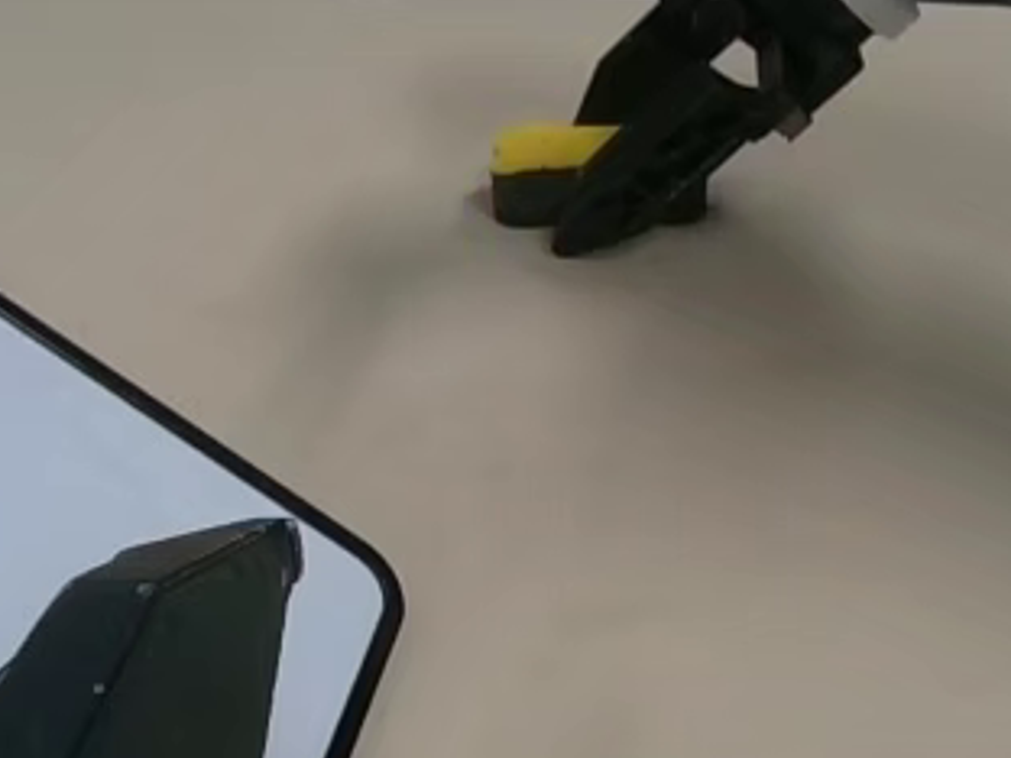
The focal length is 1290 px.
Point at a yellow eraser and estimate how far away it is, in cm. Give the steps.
Position in the image: (542, 144)
Edges: (495, 151), (608, 142)
Size in pixels = √((608 - 495)² + (151 - 142)²) = 113 px
Physical size ≈ 4.2 cm
Depth = focal length × physical size / size in pixels = 1290 × 4.2 / 113 = 47.9 cm
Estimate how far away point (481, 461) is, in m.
0.366
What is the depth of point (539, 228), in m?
0.469
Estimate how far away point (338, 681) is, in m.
0.286
